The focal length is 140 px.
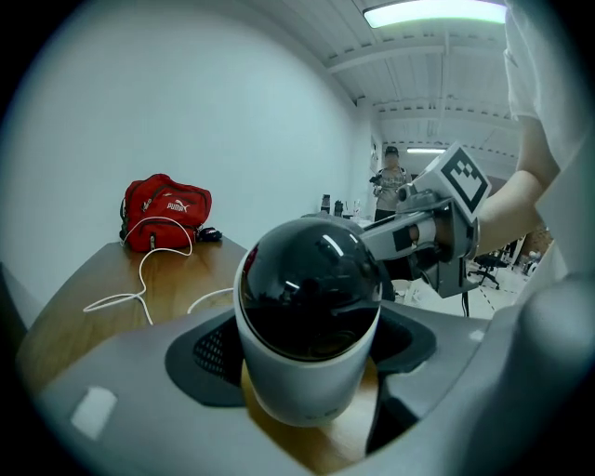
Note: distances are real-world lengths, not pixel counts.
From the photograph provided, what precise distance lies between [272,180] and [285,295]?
3.463ft

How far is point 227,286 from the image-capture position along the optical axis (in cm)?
26.0

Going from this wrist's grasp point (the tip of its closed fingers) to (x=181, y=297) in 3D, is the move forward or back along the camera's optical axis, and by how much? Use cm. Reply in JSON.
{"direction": "forward", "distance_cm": 9.1}

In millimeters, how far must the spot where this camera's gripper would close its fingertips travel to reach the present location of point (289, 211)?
1125

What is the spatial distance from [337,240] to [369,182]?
2401 mm

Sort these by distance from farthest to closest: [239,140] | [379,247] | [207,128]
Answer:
[239,140] > [207,128] > [379,247]

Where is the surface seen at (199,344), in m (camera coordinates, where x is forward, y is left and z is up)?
(0.059, 0.060, -0.064)

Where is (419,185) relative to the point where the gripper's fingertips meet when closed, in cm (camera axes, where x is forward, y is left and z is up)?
(1.8, -12.7, 11.0)

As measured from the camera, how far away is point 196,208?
50.7cm

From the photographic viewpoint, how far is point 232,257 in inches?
15.96

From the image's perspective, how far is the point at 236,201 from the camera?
33.01 inches

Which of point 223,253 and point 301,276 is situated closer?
point 301,276

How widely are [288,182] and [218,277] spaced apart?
100.2 cm

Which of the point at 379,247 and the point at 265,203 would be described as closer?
the point at 379,247

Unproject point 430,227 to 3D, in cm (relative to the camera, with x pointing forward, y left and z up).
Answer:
(10.2, -11.9, 0.7)

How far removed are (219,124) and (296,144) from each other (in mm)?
651

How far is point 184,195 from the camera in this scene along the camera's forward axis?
48.2 centimetres

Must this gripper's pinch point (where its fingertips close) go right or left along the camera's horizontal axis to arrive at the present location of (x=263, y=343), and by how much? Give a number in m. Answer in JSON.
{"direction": "left", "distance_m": 0.032}

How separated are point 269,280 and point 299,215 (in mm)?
1244

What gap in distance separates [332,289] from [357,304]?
0.021 m

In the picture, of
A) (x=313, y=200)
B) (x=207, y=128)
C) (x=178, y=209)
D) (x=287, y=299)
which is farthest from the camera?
(x=313, y=200)

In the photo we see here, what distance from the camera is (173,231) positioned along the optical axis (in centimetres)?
39.0

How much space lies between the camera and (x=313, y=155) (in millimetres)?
1297

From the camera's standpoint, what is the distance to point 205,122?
1.883ft

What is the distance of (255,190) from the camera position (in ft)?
3.026

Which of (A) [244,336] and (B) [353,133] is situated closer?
(A) [244,336]

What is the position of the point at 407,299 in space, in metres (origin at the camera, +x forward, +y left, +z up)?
(1.232, -1.149, -0.701)
